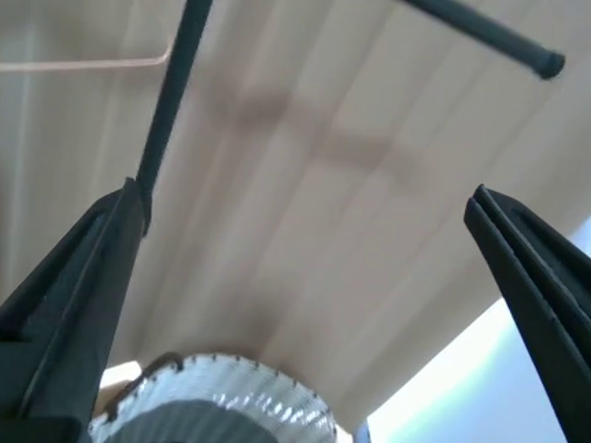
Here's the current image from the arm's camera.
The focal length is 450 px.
The distance from the camera to pixel (335, 91) is 24 in.
The estimated depth of pixel (321, 429) from the camera is 30 in.
Between pixel (33, 202) and pixel (567, 13), the lens is nearest to pixel (567, 13).
The range from the camera to pixel (399, 185) is 30 in.
The camera sees pixel (383, 381) at a depth of 43 in.
